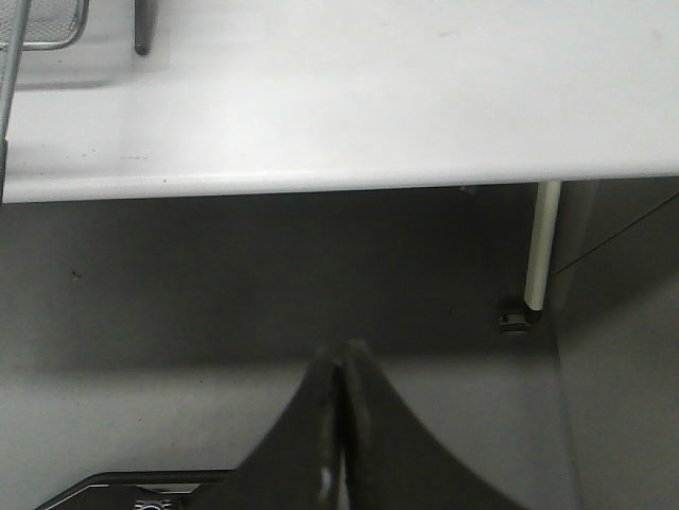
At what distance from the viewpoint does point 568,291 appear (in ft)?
3.043

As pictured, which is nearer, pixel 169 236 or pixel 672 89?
pixel 672 89

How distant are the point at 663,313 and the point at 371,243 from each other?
64.0cm

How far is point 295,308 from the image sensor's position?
3.782 feet

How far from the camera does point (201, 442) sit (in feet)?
3.527

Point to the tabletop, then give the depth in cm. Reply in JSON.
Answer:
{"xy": [371, 96], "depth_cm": 41.1}

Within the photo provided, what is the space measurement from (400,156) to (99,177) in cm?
22.6

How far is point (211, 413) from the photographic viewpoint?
1093 millimetres

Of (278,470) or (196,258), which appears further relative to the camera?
(196,258)

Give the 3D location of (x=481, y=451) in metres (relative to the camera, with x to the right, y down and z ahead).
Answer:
(0.290, 0.416, 1.053)

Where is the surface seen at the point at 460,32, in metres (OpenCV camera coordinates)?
(0.102, -0.172, 0.430)

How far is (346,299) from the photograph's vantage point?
1155mm

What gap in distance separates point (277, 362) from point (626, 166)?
0.864 m

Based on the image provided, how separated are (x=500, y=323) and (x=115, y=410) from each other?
829 mm

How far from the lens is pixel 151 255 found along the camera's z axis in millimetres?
1200

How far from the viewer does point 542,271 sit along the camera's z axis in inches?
38.32

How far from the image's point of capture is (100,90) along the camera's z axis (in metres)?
0.414
